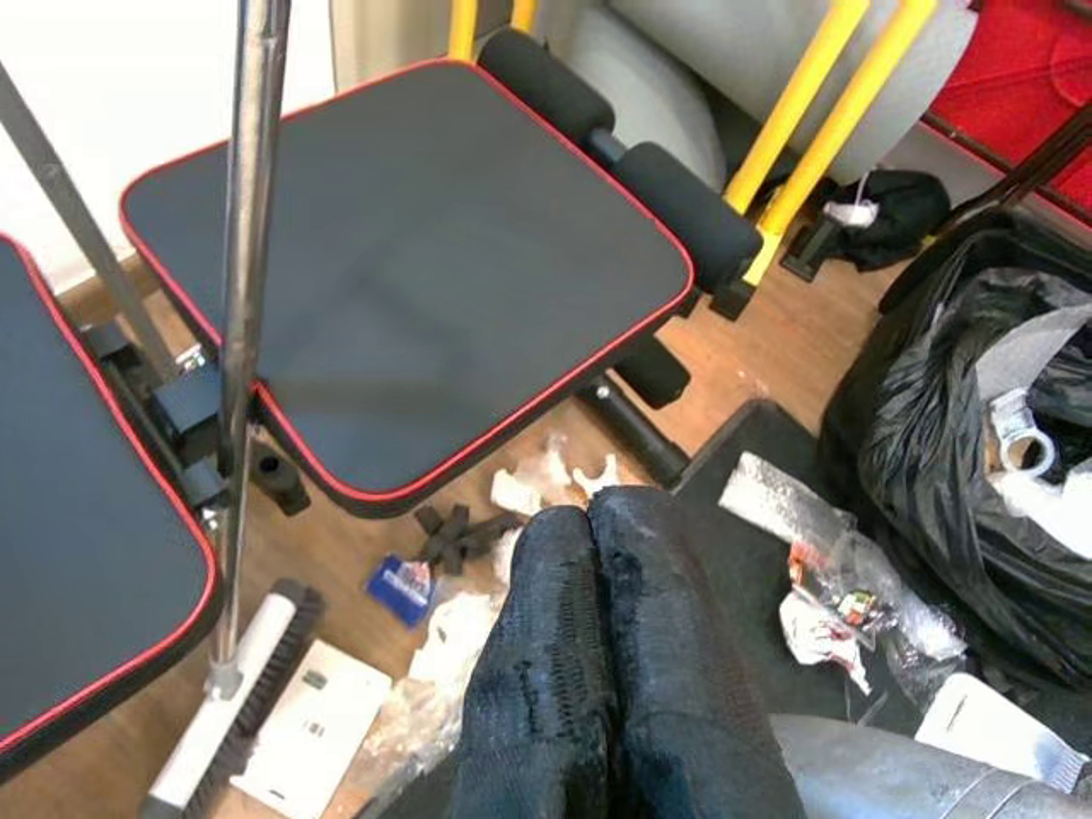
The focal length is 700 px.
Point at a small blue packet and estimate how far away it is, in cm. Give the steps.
Position in the image: (408, 584)
Edges: (380, 564), (429, 606)
Size in the image = √((429 − 380)² + (606 − 564)²) = 65 px
Actual size ≈ 6.7 cm
Depth = focal length × actual size ÷ size in the image = 700 × 6.7 ÷ 65 = 72.2 cm
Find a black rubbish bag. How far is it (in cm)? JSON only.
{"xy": [980, 442], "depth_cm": 76.8}
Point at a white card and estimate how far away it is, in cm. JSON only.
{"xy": [316, 726], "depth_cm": 64.9}
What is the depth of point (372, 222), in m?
0.44
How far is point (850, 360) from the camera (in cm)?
103.6
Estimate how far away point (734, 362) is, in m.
0.98
